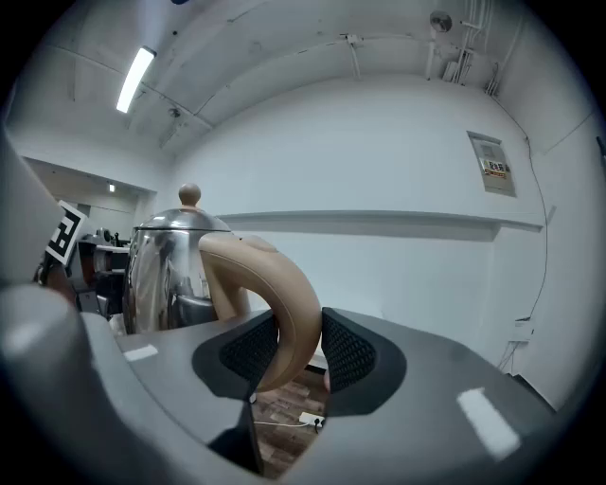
Question: As seen in the photo, which lies farther from the camera: the surface at (267,213) or the surface at (396,249)?
Answer: The surface at (267,213), by depth.

Question: Is the surface at (343,280) more remote from the camera than the handle @ (284,303)? (yes/no)
Answer: yes

Question: The surface at (257,131) or the surface at (206,191), farther from camera?
Answer: The surface at (206,191).

Question: Does the surface at (354,191) fall at a range of less than 50 centimetres from the camera? (yes/no)
Answer: no

Question: Less than 200 centimetres from the camera: is that where the surface at (315,186) is? (yes/no)
Answer: yes

